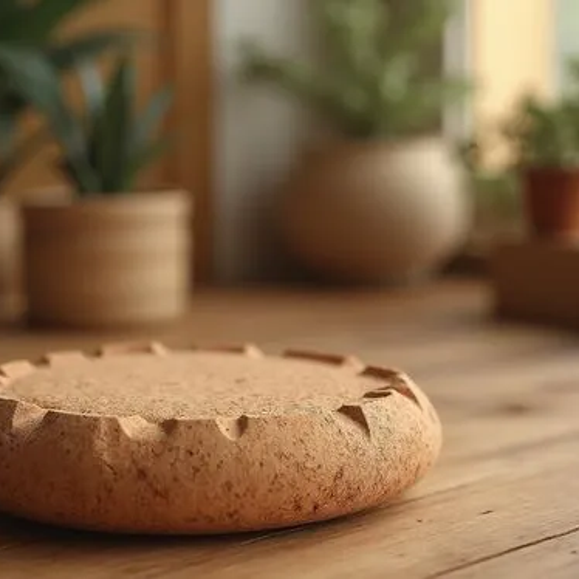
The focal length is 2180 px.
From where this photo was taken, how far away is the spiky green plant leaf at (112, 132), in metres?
I'd estimate 1.925 metres.
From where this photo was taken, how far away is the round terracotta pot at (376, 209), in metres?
I'd estimate 2.194 metres.
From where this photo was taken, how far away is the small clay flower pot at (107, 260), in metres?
I'd estimate 1.918 metres.
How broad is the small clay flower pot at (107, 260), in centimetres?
I'd put it at 14.8 centimetres.
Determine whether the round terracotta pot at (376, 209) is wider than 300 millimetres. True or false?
False.
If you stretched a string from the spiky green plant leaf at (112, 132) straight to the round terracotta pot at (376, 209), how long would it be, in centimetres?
Roughly 36.9 centimetres in a straight line.
